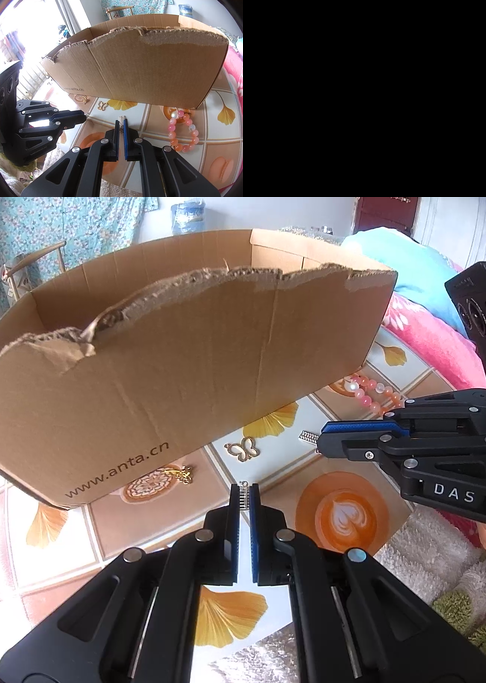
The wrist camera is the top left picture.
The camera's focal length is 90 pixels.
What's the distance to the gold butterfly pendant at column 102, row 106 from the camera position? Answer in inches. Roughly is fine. I'd estimate 7 in.
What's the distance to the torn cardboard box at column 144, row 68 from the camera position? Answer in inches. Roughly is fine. I'd estimate 4 in.
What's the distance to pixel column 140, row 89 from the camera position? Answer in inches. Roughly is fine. I'd estimate 5 in.
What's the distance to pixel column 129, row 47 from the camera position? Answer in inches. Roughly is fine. I'd estimate 3 in.
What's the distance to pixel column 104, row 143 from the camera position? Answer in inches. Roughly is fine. I'd estimate 3 in.
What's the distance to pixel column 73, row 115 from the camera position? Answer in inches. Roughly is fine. I'd estimate 6 in.
